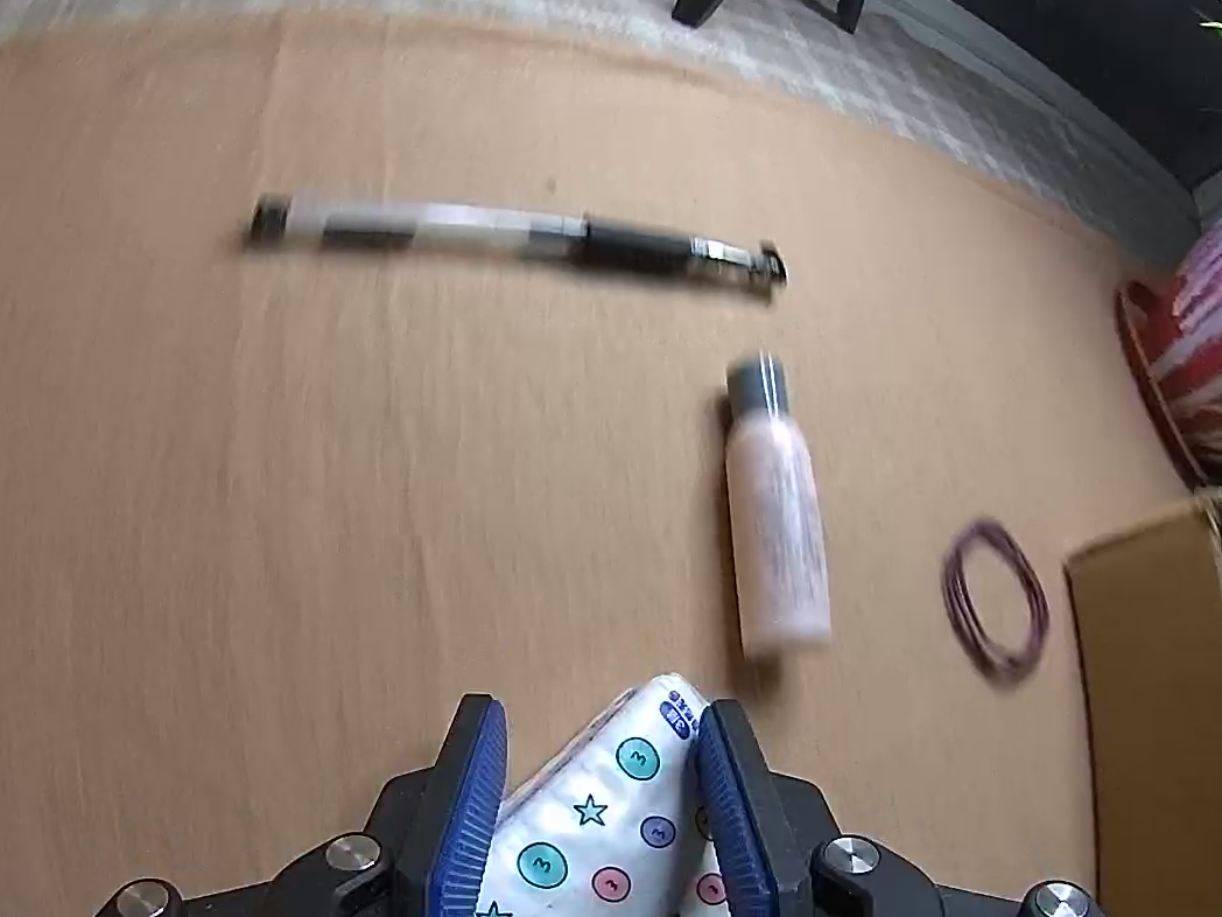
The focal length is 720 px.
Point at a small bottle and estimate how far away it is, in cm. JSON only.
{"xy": [781, 576], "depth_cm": 15.3}
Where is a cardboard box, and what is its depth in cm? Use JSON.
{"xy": [1189, 603], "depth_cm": 17.6}
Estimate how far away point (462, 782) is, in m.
0.091
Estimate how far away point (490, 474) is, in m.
0.152
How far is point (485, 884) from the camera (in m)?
0.100
